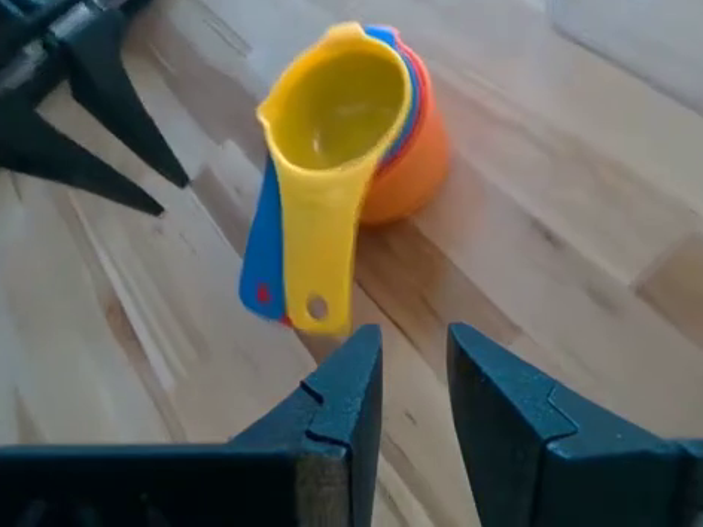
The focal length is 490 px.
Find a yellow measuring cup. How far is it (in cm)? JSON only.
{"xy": [332, 109], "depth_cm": 24.8}
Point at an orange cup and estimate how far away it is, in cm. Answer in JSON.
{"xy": [405, 182], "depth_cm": 23.0}
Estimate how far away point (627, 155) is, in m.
0.227
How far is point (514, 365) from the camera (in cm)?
8.3
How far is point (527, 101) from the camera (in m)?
0.255
